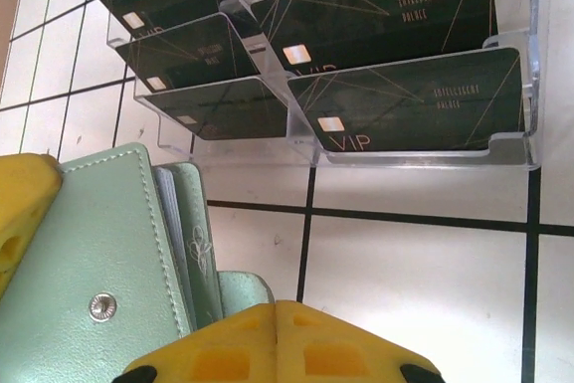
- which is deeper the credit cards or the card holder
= credit cards
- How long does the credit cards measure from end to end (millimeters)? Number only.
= 84
